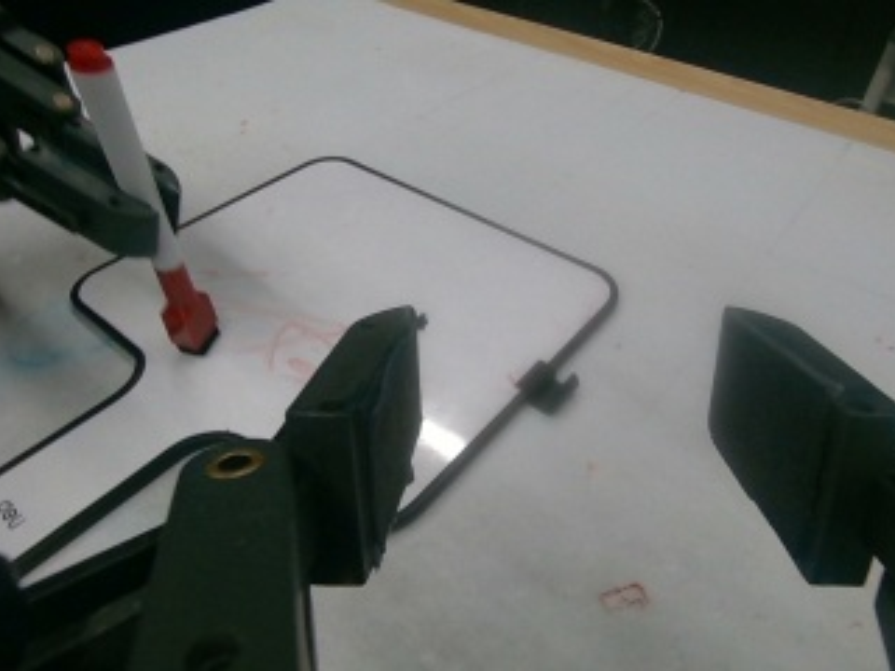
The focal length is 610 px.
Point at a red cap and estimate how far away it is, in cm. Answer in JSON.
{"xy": [90, 60], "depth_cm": 15.9}
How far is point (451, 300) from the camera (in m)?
0.268
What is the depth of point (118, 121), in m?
0.175
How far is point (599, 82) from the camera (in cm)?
44.5
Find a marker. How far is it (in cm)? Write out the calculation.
Location: (188, 314)
Edges: (78, 40), (203, 351)
Apparent span = √((203 - 78)² + (351 - 40)²) = 335 px
Real span ≈ 11.6 cm
Depth = focal length · real span / apparent span = 610 · 11.6 / 335 = 21.1 cm
